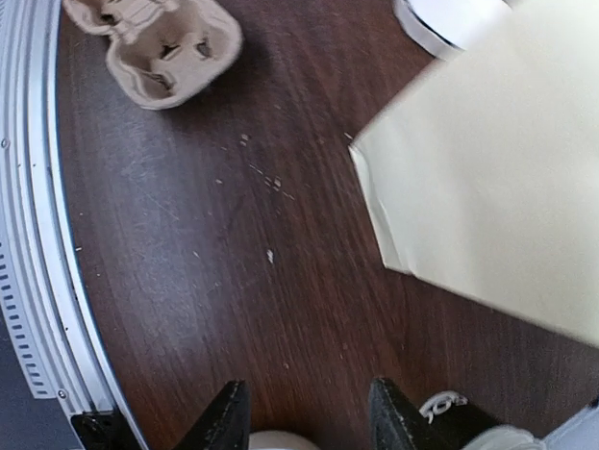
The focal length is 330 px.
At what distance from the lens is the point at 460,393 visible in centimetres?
29.0

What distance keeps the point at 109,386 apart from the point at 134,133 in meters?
0.247

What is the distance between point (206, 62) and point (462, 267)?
266 millimetres

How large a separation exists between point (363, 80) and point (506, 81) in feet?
0.698

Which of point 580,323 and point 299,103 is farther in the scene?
point 299,103

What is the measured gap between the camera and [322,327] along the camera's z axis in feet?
0.911

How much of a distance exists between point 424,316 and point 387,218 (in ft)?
0.399

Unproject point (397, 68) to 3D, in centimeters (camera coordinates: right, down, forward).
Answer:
(9.5, -15.2, 28.3)

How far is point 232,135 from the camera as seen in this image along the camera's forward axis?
0.888 ft

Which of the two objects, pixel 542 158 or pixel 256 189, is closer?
pixel 542 158

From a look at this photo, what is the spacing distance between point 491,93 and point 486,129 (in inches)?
0.59

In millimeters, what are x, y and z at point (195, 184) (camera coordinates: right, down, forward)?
(-89, -35, 268)

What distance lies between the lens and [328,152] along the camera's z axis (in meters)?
0.278

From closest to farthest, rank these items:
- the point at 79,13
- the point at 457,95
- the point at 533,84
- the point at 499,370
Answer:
the point at 533,84 → the point at 457,95 → the point at 79,13 → the point at 499,370

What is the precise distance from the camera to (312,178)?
277 millimetres

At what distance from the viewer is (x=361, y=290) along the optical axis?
280mm

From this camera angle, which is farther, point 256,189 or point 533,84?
point 256,189

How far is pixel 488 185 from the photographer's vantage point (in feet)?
0.376

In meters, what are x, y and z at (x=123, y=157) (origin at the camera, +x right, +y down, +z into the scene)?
(-0.160, -0.061, 0.262)

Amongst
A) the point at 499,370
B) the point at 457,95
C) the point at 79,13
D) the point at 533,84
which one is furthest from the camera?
the point at 499,370

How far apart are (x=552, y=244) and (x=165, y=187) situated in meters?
0.272

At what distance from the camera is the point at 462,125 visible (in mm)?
119

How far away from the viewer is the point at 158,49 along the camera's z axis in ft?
0.834
